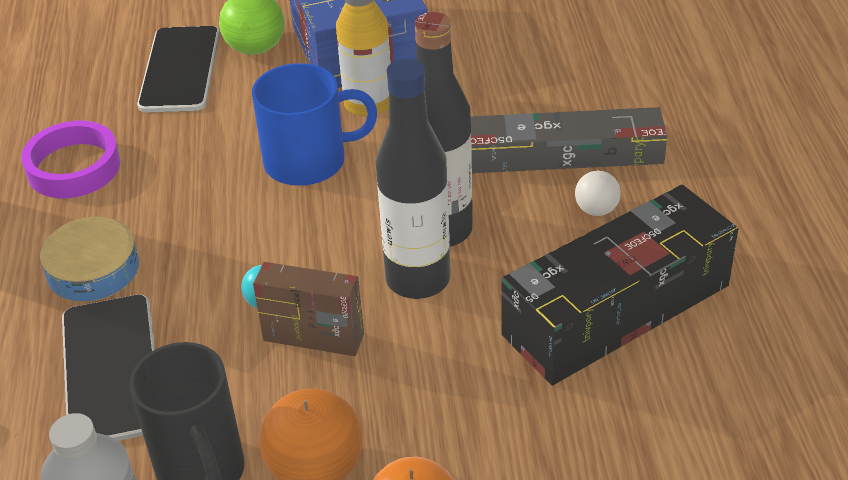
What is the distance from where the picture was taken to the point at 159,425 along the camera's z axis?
95.7cm

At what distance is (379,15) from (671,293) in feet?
1.376

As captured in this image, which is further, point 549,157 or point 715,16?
point 715,16

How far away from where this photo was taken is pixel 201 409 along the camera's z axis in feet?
3.127

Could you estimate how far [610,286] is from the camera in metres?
1.075

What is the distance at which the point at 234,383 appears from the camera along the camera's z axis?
3.642 ft

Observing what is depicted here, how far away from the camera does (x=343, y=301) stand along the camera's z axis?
108.1 centimetres

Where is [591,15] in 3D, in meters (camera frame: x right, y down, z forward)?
(0.191, -0.257, 1.491)

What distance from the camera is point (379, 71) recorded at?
1.339 metres

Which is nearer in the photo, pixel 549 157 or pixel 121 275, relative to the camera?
pixel 121 275

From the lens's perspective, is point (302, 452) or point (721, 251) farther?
point (721, 251)

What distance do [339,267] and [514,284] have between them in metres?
0.199

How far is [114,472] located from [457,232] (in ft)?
1.391

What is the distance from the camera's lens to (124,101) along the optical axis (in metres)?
1.407

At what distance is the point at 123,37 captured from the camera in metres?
1.496

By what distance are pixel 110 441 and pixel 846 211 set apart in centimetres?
71.6

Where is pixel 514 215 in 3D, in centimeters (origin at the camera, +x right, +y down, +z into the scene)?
(8.7, -2.3, 125.0)
